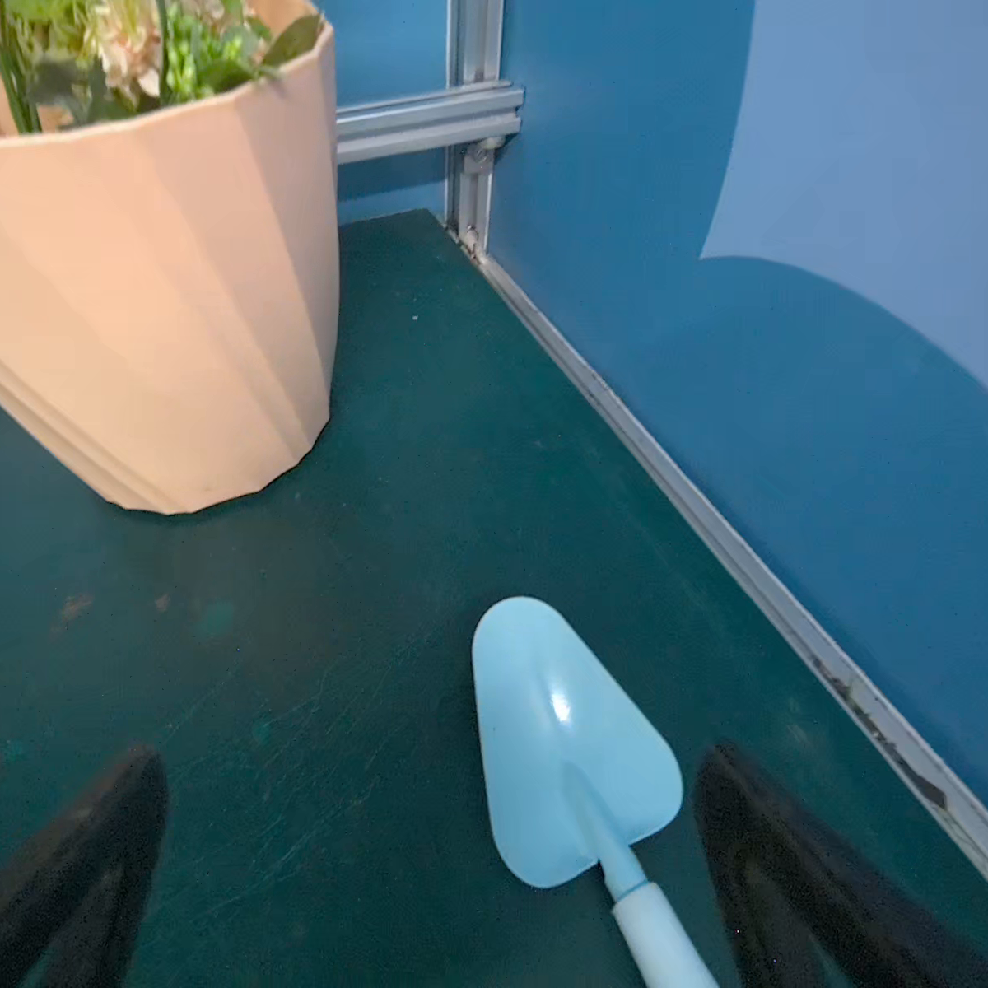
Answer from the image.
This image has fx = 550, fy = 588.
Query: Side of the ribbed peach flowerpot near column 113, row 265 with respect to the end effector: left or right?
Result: left
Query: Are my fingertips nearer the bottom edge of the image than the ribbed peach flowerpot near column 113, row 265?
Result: yes
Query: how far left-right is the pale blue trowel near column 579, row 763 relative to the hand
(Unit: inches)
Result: right: 2.4 inches
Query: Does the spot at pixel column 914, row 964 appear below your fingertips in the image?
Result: yes
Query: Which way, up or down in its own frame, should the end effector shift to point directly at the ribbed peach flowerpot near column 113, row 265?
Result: up
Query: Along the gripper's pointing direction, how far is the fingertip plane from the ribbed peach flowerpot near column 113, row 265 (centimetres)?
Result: 12.9 centimetres
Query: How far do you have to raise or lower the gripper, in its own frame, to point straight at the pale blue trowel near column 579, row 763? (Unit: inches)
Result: down: 4.0 inches
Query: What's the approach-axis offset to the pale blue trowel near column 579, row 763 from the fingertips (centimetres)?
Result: 8.0 centimetres
